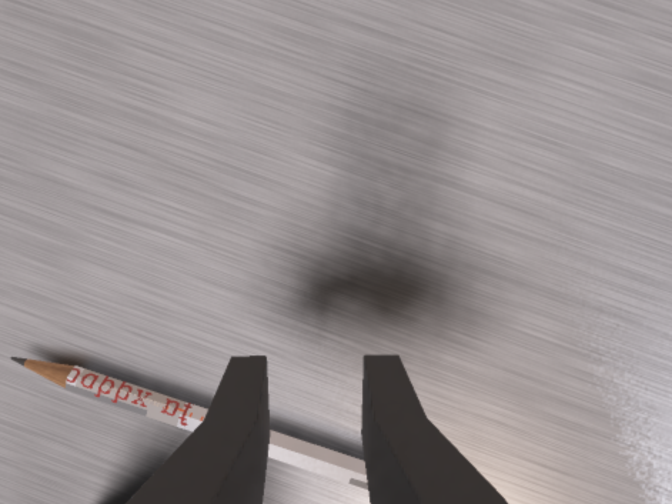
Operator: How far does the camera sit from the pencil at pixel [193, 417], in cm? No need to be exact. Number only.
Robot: 17
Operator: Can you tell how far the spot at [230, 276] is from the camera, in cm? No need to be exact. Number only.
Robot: 17
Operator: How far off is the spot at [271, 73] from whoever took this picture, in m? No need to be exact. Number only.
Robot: 0.16
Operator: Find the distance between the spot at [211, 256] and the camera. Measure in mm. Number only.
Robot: 167
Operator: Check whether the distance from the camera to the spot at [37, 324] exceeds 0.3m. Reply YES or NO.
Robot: NO
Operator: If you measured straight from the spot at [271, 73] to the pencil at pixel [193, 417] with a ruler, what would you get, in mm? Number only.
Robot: 101
